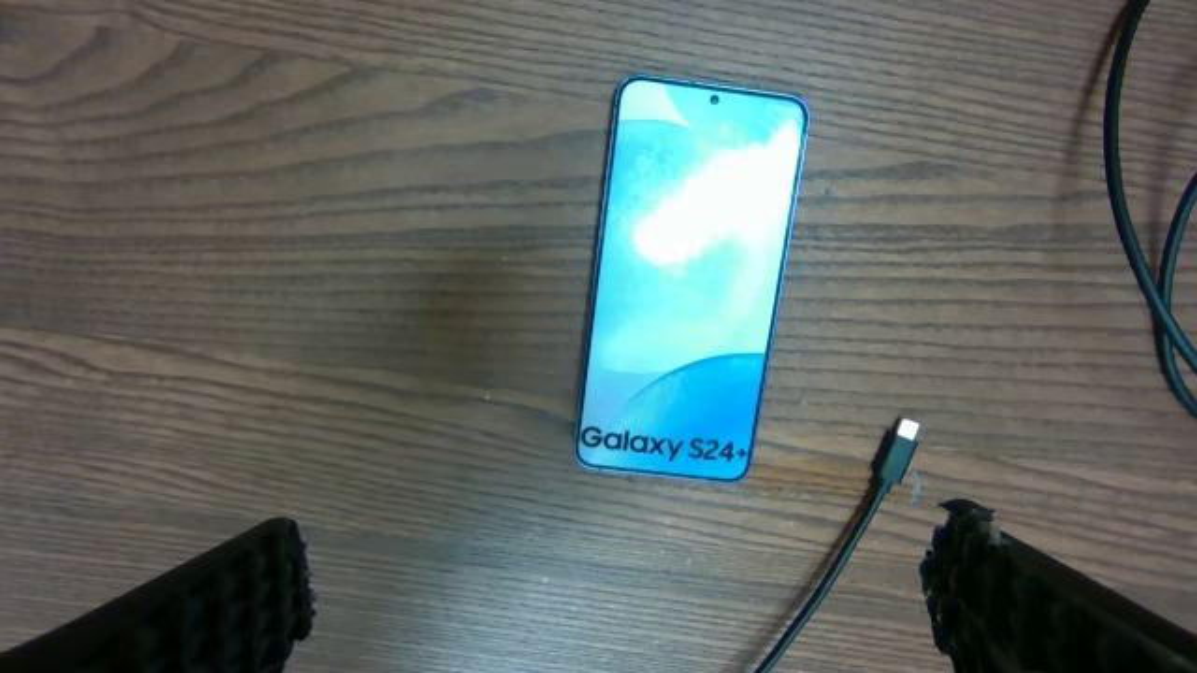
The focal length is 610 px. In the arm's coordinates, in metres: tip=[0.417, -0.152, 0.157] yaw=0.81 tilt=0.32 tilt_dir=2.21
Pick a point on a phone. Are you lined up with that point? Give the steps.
Phone: at (707, 139)
Spot straight below the gripper: (576, 363)
Offset right in the image ~ 0.050 m
Offset up in the image ~ 0.089 m
Image right, in the arm's axes = (cos(yaw), sin(yaw)) = (cos(0.81), sin(0.81)) = (0.689, 0.724)
Image up, in the arm's axes = (-sin(yaw), cos(yaw)) = (-0.724, 0.689)
Move = offset right * image right + offset up * image up = 0.050 * (0.689, 0.724) + 0.089 * (-0.724, 0.689) = (-0.030, 0.098) m
Goal = tip + move = (0.417, -0.152) + (-0.030, 0.098) = (0.387, -0.054) m
Distance to move = sqrt((-0.030)**2 + 0.098**2) = 0.102 m
Lined up (within 0.02 m)? 0.102 >= 0.02, so no
